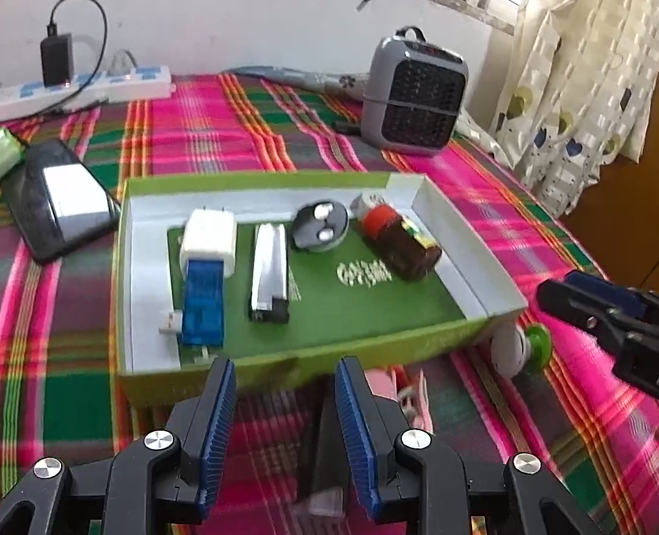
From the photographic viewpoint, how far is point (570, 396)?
0.729 ft

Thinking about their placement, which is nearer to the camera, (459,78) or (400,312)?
(400,312)

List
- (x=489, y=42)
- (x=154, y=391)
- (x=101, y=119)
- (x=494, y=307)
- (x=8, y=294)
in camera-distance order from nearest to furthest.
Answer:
(x=154, y=391) → (x=8, y=294) → (x=494, y=307) → (x=101, y=119) → (x=489, y=42)

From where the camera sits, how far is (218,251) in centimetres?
20.8

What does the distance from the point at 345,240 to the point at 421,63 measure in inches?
8.60

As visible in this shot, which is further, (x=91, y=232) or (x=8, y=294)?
(x=91, y=232)

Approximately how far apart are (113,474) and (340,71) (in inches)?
25.74

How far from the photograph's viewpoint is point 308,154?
0.365 metres

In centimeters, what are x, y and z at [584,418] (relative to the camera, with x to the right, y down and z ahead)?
(18.7, 10.6, 20.9)

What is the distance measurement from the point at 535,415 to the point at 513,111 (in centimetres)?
58.0

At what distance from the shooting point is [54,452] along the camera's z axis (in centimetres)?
12.1

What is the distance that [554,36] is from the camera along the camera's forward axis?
49.1 cm

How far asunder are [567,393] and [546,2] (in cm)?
64.8

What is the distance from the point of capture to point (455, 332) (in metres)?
0.200

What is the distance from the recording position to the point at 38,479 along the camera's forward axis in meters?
0.051

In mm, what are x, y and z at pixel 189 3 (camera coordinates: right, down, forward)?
(-192, -393, 425)

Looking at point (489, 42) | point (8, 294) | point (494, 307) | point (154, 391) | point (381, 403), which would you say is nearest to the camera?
point (381, 403)

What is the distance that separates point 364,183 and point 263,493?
0.755ft

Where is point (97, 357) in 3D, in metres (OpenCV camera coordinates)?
(-0.118, 0.047, 0.162)

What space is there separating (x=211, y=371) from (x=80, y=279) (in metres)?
0.148

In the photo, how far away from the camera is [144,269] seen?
0.208m

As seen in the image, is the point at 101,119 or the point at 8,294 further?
the point at 101,119

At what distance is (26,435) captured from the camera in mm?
120
